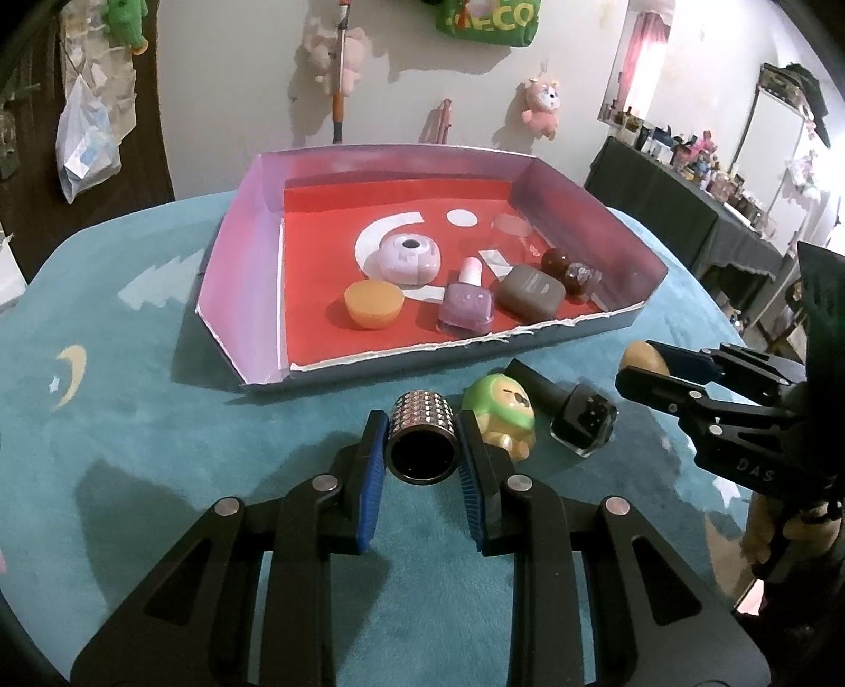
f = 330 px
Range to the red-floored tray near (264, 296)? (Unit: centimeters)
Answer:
approx. 20.9 centimeters
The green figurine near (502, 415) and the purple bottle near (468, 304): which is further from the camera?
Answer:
the purple bottle
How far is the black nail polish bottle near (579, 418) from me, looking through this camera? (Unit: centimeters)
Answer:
approx. 16.4 centimeters
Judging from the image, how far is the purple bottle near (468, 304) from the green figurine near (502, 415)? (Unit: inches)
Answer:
approx. 3.3 inches
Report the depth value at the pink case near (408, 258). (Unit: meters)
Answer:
approx. 0.226 meters
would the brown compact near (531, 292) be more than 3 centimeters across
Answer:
yes
